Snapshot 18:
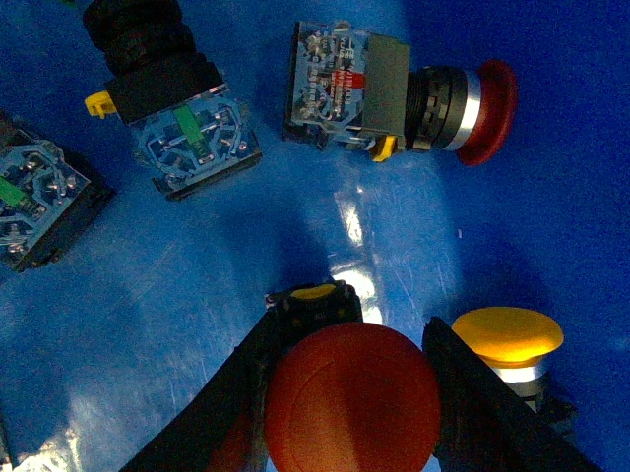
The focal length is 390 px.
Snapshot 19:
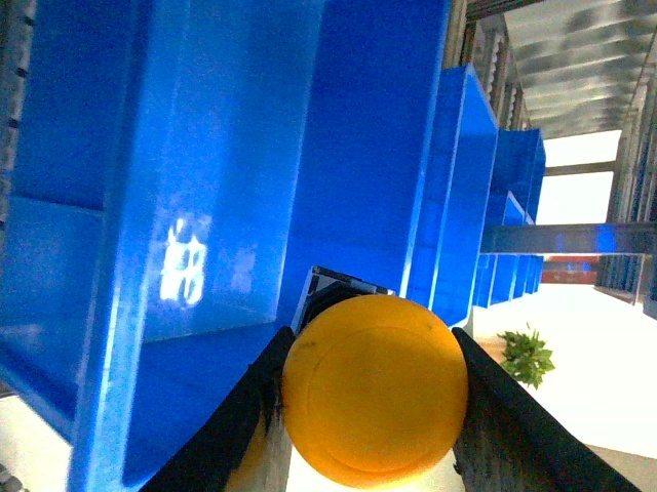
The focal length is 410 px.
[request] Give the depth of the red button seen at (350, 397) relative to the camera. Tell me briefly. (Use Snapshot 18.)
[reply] Somewhere near 7.6 centimeters.
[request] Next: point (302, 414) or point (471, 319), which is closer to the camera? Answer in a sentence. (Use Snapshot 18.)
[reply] The nearer one is point (302, 414).
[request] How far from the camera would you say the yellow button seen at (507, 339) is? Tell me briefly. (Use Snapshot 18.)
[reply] About 14.1 centimeters from the camera.
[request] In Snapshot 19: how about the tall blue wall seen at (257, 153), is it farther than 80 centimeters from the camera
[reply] No.
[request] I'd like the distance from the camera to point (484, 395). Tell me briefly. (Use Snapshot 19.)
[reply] Estimated at 7.6 centimeters.
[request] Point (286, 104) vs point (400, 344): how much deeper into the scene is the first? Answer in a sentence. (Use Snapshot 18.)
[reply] Point (286, 104) is 5.8 centimeters farther back.
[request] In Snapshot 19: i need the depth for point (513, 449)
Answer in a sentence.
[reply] The camera is 6.6 centimeters from point (513, 449).
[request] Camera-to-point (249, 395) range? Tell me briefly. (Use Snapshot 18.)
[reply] 7.2 centimeters from the camera.
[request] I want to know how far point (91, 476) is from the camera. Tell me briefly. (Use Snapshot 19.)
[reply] Approximately 16.7 centimeters.
